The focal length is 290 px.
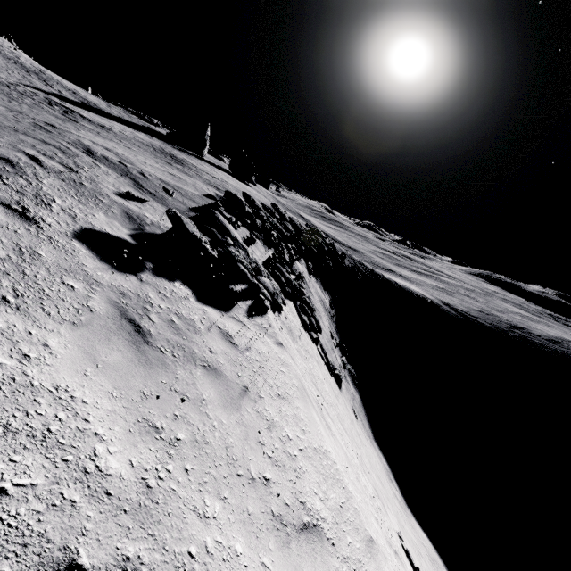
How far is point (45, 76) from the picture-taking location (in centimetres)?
3769

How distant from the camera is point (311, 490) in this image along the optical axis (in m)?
4.36

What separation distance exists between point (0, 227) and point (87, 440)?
10.4 feet

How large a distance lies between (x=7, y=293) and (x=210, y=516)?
3.22 meters

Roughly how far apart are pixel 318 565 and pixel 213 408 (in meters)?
2.27

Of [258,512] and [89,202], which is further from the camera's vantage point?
[89,202]

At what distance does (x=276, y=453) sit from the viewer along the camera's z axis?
4.38 m

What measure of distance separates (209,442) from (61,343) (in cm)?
210

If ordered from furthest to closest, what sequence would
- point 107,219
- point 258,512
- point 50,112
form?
point 50,112
point 107,219
point 258,512

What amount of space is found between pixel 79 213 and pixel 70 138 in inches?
361

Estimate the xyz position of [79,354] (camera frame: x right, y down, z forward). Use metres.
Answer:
(-2.33, 0.78, 3.24)

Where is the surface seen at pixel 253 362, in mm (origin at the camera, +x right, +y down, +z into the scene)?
(-651, 1586, 5867)

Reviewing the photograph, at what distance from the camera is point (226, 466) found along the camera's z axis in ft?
11.7

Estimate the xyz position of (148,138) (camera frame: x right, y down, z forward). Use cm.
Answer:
(-1688, -1809, 3519)

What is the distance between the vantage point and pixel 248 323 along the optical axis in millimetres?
7223

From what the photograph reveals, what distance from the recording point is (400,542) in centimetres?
893

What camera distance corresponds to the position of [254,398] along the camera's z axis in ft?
16.4

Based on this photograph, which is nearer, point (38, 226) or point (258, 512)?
point (258, 512)

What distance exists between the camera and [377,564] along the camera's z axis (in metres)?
4.22

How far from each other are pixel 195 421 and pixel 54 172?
264 inches

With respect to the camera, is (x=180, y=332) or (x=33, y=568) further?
(x=180, y=332)

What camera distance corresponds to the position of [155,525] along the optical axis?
246cm

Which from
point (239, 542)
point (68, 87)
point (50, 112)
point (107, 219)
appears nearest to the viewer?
point (239, 542)
